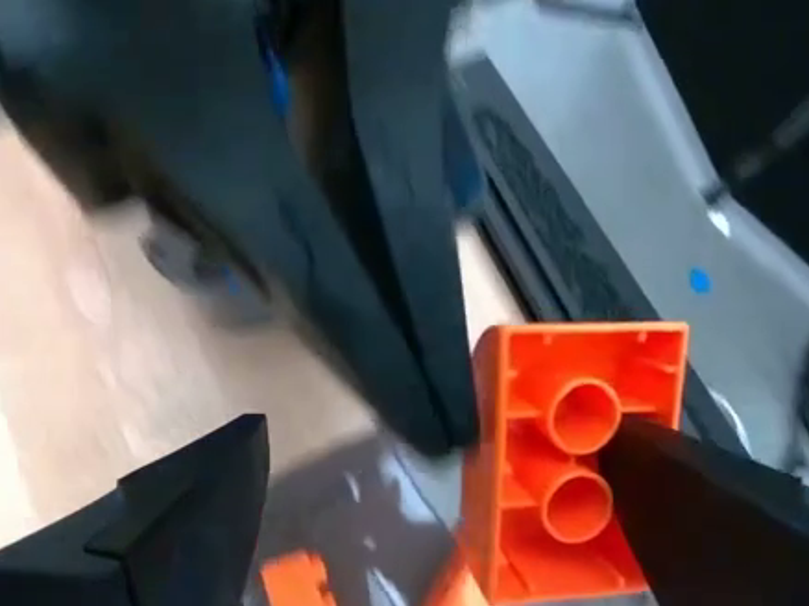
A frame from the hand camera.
What's the spacing between the jaw tips and the orange brick @ (571, 460) in centimetres?
Answer: roughly 2.3 centimeters
